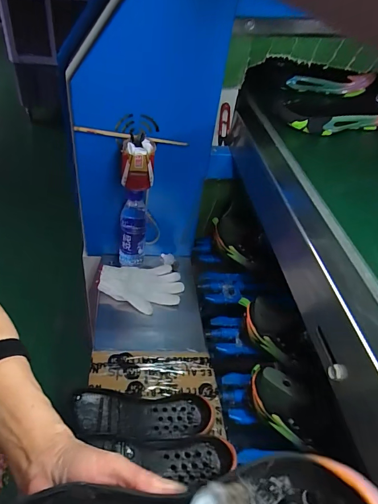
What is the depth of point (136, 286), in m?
0.802
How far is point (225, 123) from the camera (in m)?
0.718
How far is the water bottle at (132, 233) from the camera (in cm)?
83.3
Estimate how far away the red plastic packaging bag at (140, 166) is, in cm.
70.0
